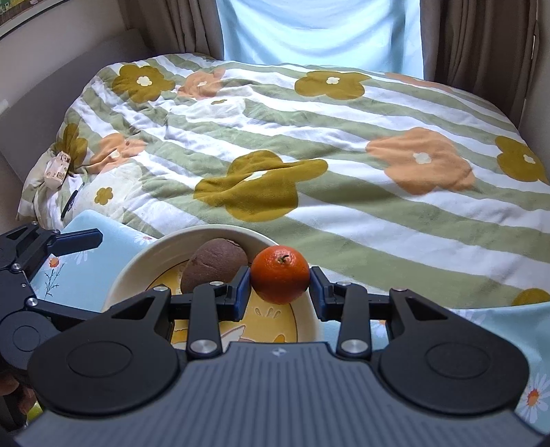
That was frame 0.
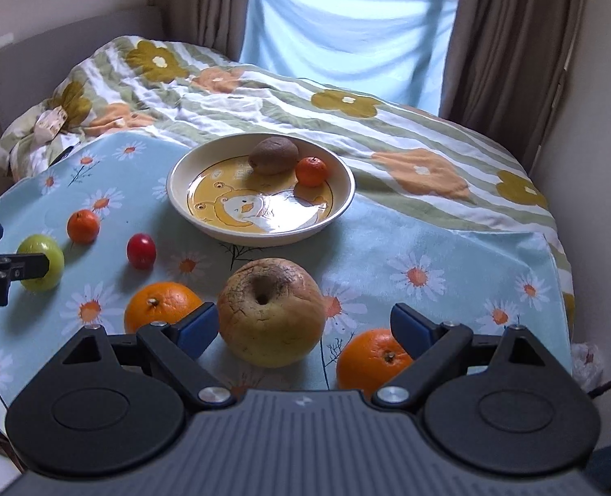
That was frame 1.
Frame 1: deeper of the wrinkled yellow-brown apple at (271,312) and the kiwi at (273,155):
The kiwi.
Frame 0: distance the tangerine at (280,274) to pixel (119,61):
1589 mm.
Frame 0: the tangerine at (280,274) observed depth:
128 mm.
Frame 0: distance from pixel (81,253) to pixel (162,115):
782 mm.
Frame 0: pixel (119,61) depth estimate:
1074 mm.
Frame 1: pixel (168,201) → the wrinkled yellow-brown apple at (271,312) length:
217 mm.
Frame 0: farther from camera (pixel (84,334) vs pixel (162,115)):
Pixel (162,115).
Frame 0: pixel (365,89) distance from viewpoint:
776 mm.
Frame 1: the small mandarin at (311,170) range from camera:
336 mm.
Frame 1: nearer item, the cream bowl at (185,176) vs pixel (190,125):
The cream bowl at (185,176).
